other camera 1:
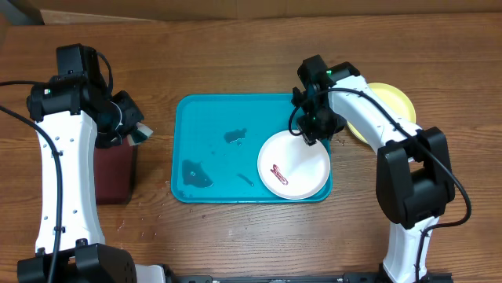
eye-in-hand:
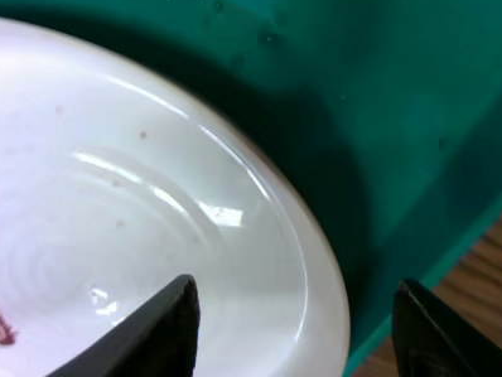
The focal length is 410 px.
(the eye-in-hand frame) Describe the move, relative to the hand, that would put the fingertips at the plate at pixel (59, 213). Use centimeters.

Left 7.2 cm, up 0.1 cm, forward 3.3 cm.

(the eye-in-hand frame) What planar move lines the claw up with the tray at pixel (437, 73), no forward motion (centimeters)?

Right 3.7 cm, up 4.4 cm.

